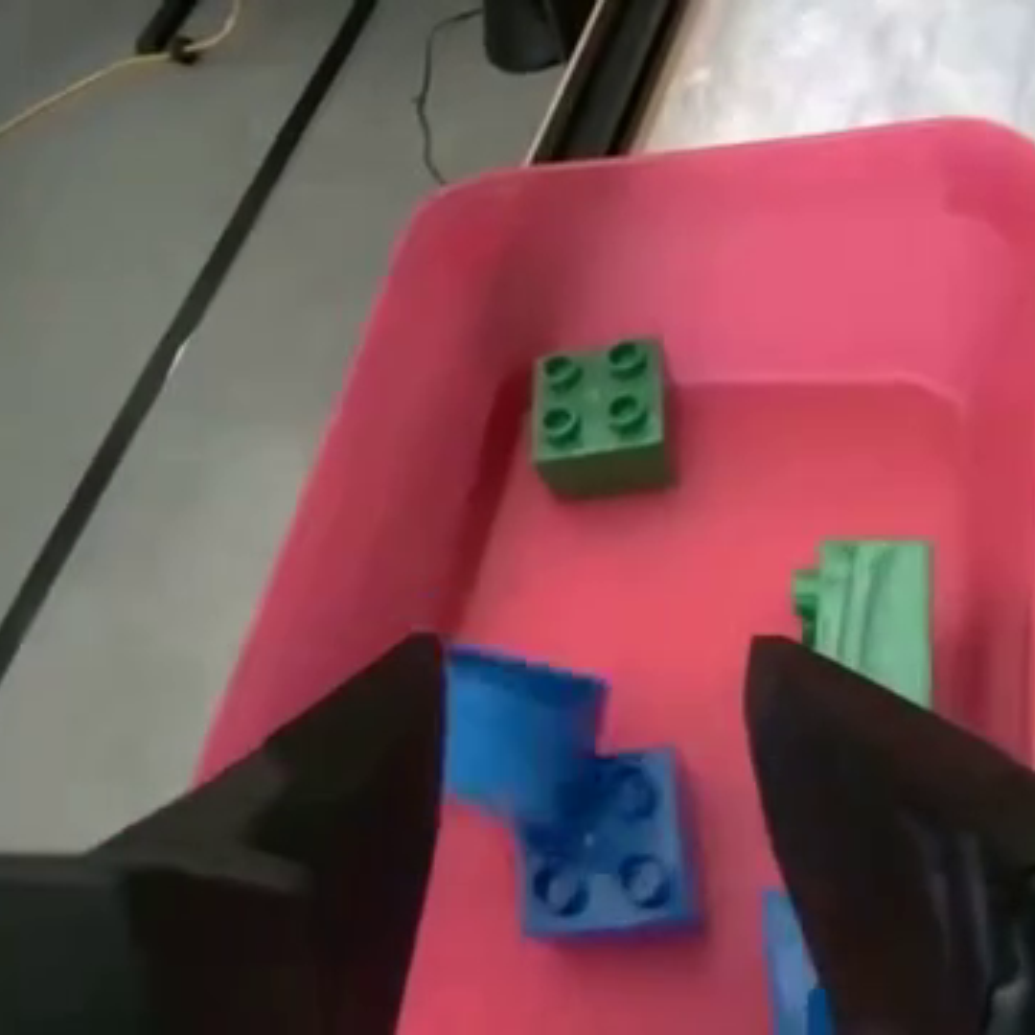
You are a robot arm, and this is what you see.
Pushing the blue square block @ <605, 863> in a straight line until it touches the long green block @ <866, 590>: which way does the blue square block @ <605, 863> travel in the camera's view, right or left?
Right.
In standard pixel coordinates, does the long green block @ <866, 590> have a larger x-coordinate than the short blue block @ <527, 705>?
Yes.
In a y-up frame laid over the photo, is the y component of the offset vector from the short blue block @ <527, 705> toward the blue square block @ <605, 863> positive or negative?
Negative.
